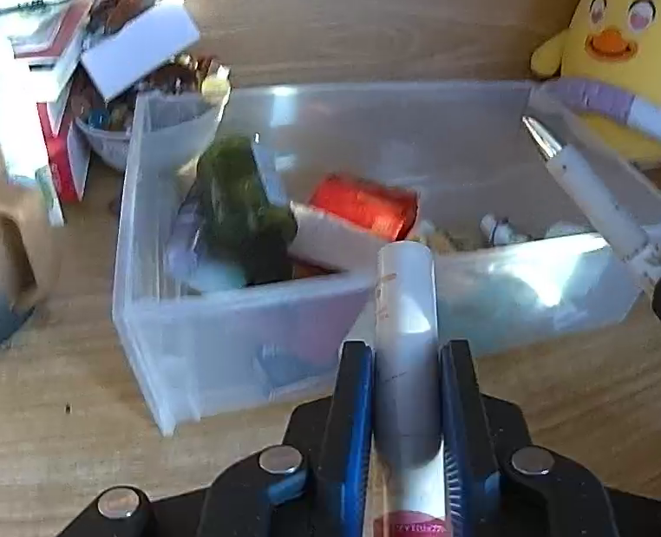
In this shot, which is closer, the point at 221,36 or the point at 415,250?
the point at 415,250

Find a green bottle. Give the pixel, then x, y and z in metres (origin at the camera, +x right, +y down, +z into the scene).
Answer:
(241,206), at (-0.041, -0.027, 0.239)

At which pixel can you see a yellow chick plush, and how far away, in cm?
(653, 55), 31.6 cm

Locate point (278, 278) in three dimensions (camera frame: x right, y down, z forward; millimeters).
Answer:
(-23, 5, 239)

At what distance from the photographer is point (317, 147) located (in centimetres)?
32.3

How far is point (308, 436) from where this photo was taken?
0.315ft

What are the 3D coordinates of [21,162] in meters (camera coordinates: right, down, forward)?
(-0.180, -0.056, 0.266)

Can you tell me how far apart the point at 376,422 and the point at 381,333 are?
0.071 ft

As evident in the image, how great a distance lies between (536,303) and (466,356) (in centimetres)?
13.5

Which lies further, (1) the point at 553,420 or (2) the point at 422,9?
(2) the point at 422,9

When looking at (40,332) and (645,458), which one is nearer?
(645,458)

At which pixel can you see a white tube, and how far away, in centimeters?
[408, 358], 11.7 centimeters

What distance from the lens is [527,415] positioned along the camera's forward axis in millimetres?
229

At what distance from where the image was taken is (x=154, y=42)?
0.957ft

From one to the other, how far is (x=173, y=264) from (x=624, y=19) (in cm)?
35.6

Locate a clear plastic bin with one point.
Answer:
(228, 332)

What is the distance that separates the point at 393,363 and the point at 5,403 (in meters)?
0.205

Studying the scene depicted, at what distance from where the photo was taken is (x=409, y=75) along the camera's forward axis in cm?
43.4

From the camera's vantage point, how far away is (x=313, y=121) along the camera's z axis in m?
0.310

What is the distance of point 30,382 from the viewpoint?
229mm

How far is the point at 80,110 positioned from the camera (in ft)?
0.994
